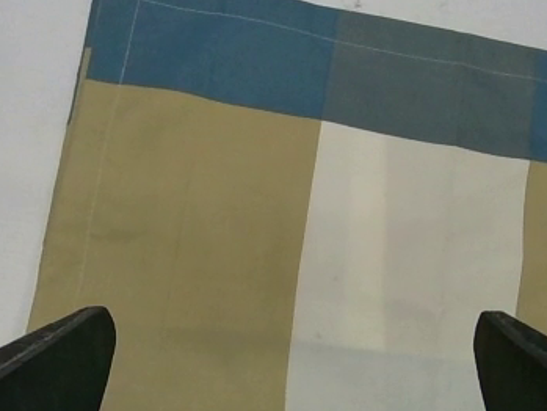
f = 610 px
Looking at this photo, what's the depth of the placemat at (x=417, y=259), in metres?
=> 0.354
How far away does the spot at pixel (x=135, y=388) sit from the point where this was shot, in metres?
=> 0.332
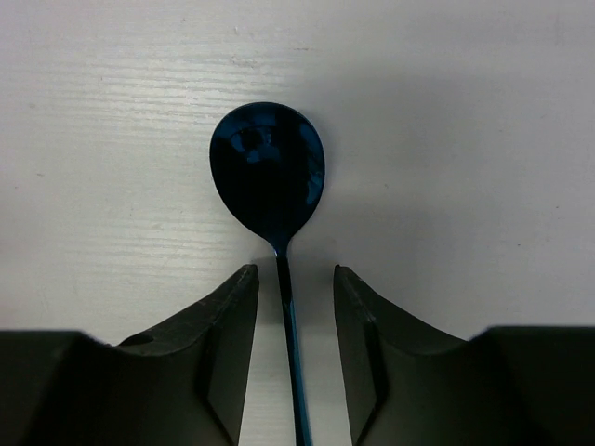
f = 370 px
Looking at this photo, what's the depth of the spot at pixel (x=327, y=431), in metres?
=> 0.173
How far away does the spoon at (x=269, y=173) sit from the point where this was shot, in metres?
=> 0.130
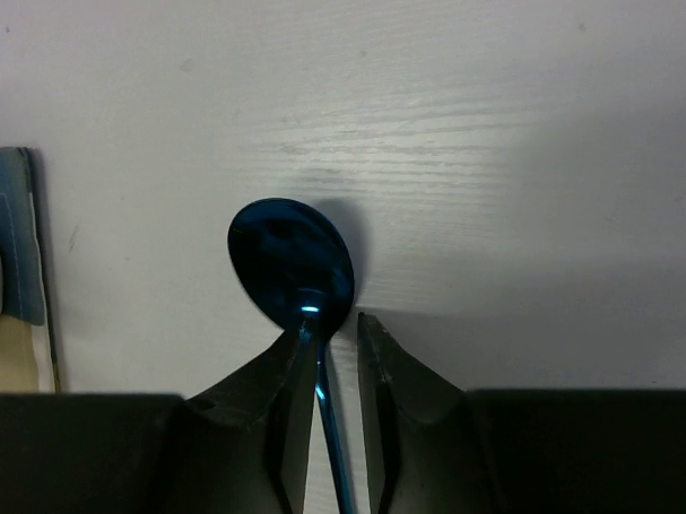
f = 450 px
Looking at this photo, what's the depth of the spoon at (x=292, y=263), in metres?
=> 0.141
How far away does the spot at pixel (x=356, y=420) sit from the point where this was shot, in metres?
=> 0.160
